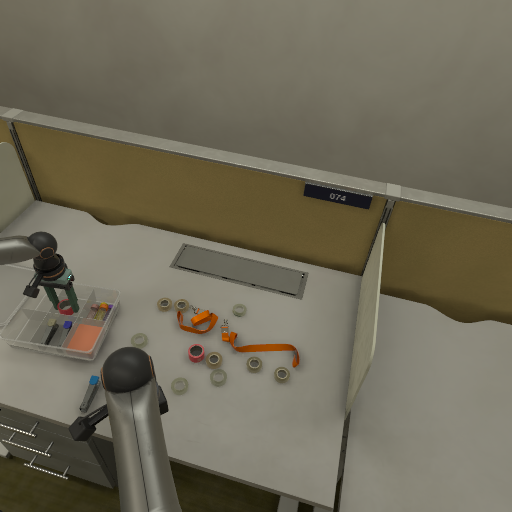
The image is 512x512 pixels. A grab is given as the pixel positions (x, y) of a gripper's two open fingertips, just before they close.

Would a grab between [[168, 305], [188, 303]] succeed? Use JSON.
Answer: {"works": false, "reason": "slips"}

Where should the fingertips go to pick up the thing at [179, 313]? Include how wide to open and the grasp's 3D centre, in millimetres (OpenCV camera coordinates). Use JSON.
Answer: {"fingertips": [[168, 318], [190, 312]], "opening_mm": 66, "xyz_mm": [-222, 173, 1221]}

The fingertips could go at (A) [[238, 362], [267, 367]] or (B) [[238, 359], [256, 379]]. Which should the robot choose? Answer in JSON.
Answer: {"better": "A", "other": "slips"}

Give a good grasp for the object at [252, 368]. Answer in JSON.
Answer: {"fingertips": [[243, 355], [262, 374]]}

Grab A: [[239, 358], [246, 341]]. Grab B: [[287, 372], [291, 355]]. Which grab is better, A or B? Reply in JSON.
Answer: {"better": "A", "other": "slips"}

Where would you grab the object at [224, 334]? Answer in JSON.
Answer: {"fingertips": [[242, 357], [248, 342]]}

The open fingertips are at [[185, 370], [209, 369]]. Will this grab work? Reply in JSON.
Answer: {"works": false, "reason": "misses"}

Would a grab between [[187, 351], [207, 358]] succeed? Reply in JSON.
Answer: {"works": true}

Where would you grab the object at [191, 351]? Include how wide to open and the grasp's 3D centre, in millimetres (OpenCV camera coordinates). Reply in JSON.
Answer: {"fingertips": [[184, 356], [208, 353]], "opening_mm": 64, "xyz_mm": [-159, 266, 1131]}

